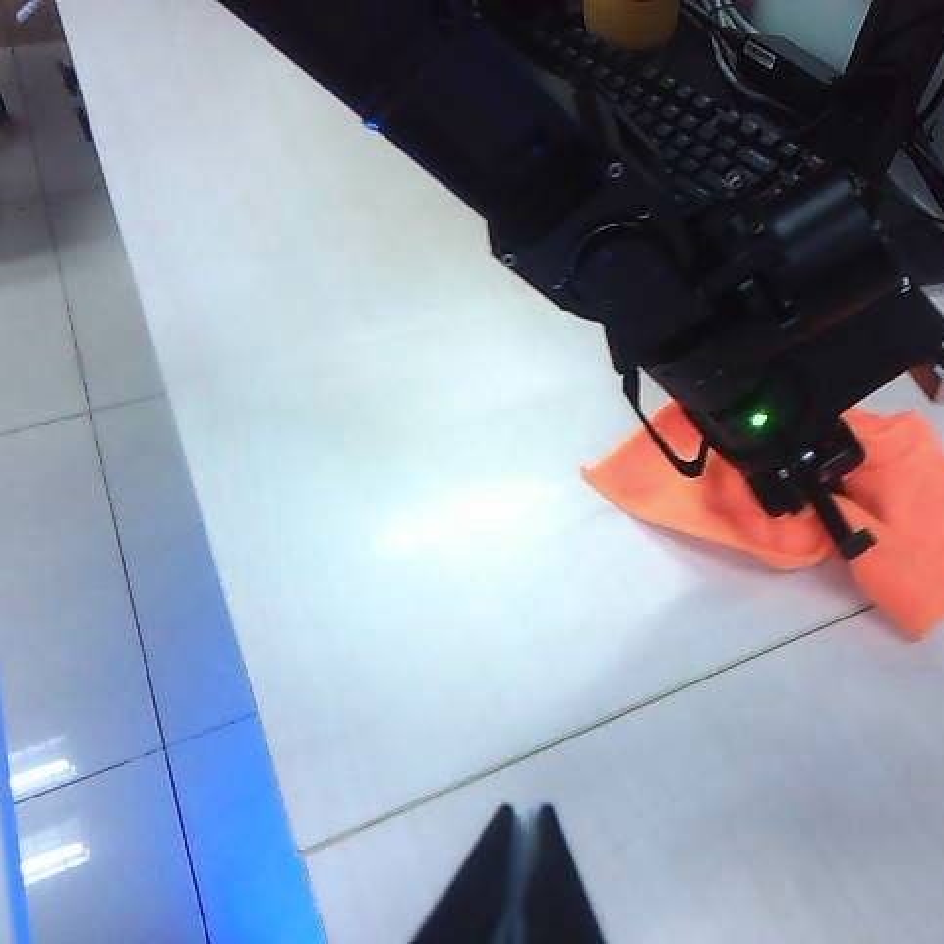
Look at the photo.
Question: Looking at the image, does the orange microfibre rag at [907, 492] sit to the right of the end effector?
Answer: yes

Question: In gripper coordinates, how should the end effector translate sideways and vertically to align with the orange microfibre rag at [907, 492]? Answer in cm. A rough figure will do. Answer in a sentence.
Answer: The sideways and vertical offset from the gripper's axis to the orange microfibre rag at [907, 492] is 17 cm to the right and 19 cm down.

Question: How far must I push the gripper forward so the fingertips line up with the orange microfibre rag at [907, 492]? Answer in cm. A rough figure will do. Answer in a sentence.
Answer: In the pointing direction, the distance still to close between the jaws and the orange microfibre rag at [907, 492] is 36 cm.

